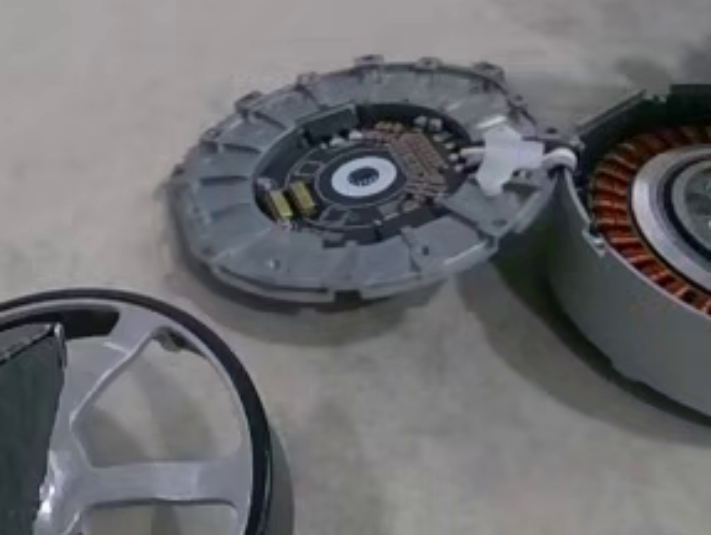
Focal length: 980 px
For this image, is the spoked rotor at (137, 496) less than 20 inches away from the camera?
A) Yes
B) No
A
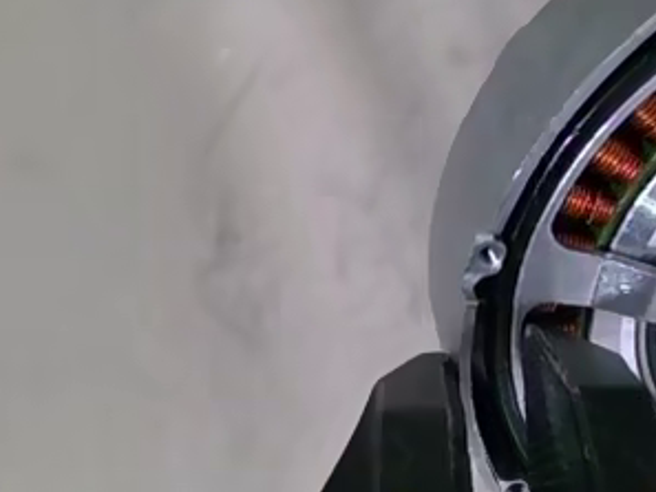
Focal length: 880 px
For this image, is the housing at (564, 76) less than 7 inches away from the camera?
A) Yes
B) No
A
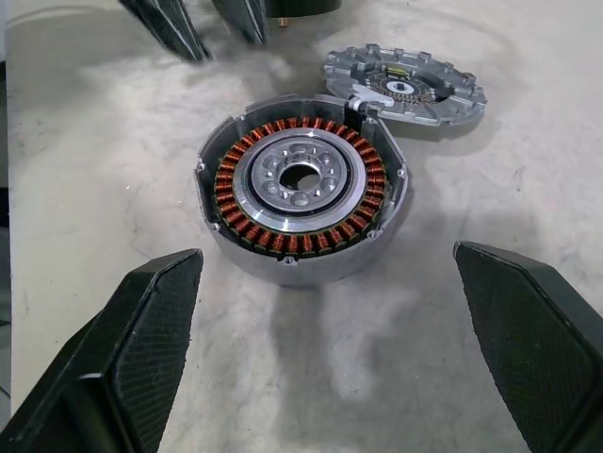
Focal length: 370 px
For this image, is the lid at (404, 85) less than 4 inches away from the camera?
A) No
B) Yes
A
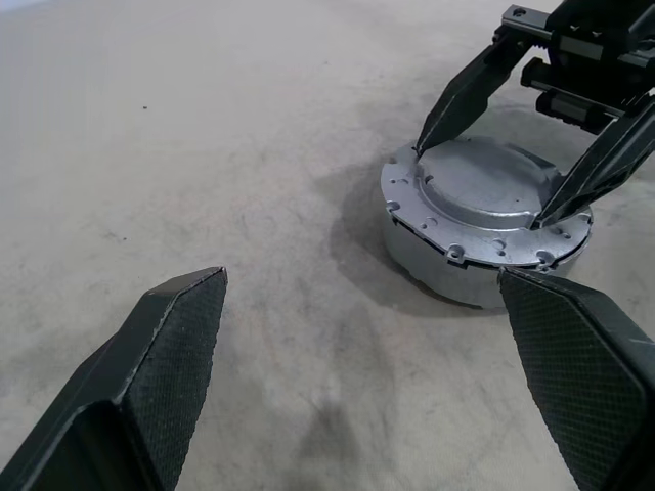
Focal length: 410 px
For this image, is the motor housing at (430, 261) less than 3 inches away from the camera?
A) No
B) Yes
A
